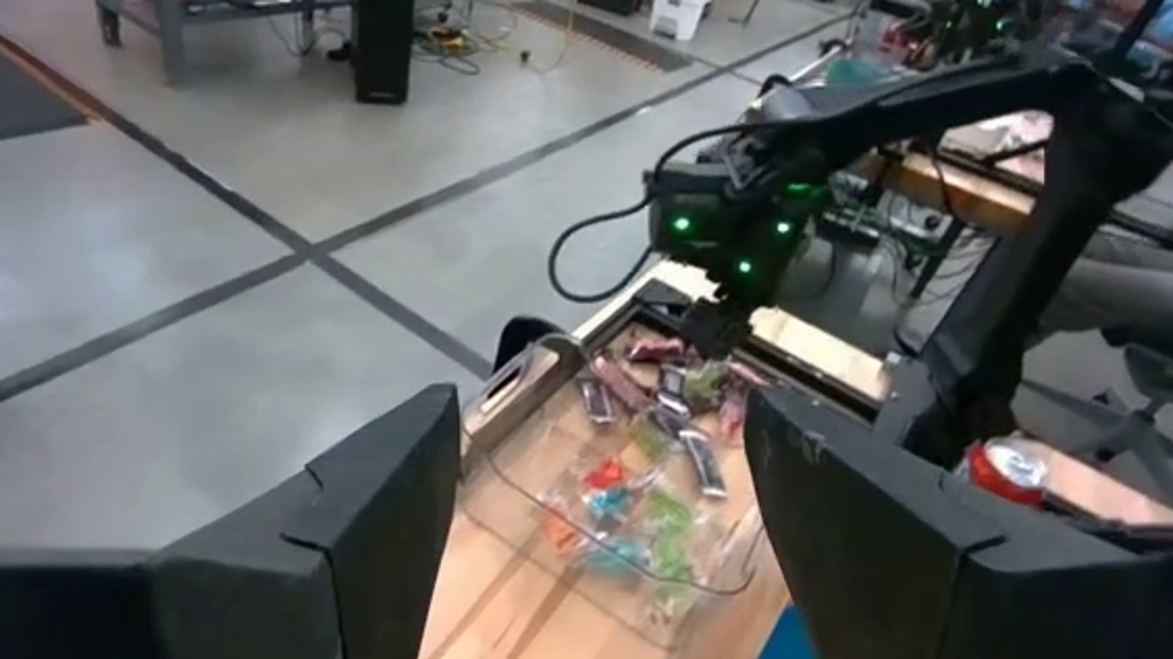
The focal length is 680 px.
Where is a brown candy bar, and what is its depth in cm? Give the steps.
Position in the image: (624, 389)
Endpoints: (593, 359), (645, 407)
Apparent size = √((645 - 593)² + (407 - 359)²) = 71 px
True size ≈ 7.9 cm
Depth = focal length · true size / apparent size = 680 · 7.9 / 71 = 75.7 cm
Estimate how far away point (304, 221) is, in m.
2.465
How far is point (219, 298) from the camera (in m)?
2.045
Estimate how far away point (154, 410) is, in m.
1.669
